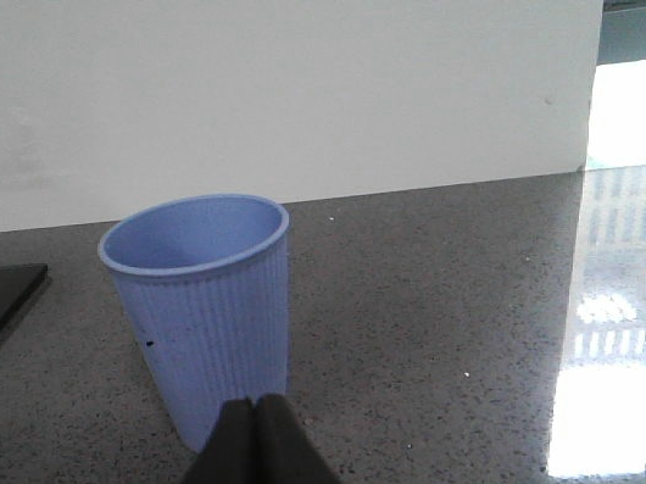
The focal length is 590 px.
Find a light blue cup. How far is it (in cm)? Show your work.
Location: (227, 323)
Opposite edges: (140, 344), (288, 278)
Apparent span = sqrt((288 - 140)**2 + (344 - 278)**2) = 162 px
Real span ~ 6.9 cm
Depth = focal length * real span / apparent span = 590 * 6.9 / 162 = 25.1 cm
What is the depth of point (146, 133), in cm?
55.5
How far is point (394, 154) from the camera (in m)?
0.552
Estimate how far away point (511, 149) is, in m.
0.532
